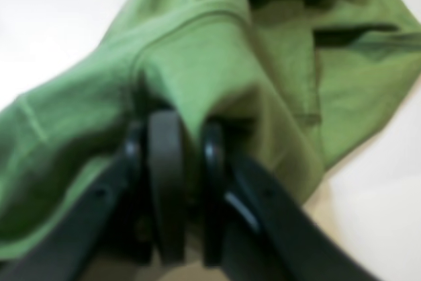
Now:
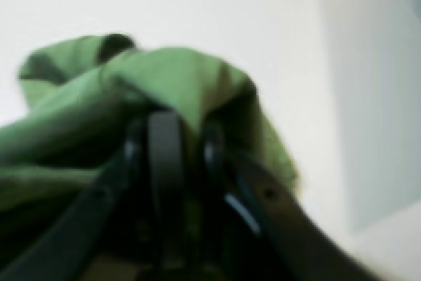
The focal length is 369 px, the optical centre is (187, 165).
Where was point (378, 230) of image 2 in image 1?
out of view
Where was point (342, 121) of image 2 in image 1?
out of view
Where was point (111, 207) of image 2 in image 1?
on the gripper
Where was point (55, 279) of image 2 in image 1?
on the gripper
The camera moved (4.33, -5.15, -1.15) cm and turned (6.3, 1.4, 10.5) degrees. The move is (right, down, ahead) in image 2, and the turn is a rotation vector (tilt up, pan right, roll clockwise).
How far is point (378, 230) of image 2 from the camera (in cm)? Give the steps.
Same point in image 1: out of view, so can't triangulate
Depth by eye ≈ 26.0 cm
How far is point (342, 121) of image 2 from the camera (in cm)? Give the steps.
Same point in image 1: out of view, so can't triangulate
Depth by eye ≈ 29.4 cm
